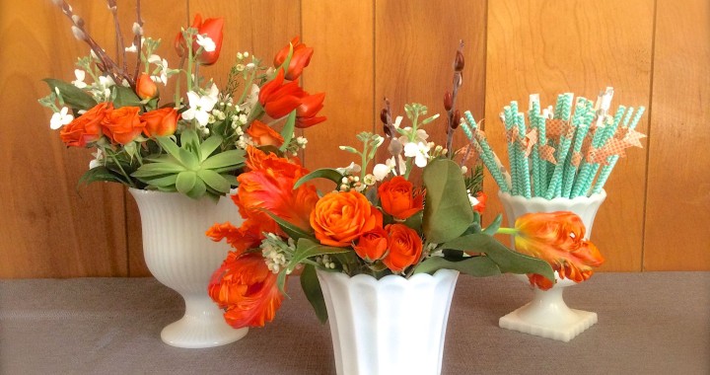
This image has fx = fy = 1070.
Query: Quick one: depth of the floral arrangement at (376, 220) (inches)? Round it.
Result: 37 in
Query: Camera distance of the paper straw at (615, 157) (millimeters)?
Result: 1201 mm
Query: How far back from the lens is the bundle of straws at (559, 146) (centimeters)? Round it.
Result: 118 cm
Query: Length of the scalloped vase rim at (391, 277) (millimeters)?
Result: 127 mm
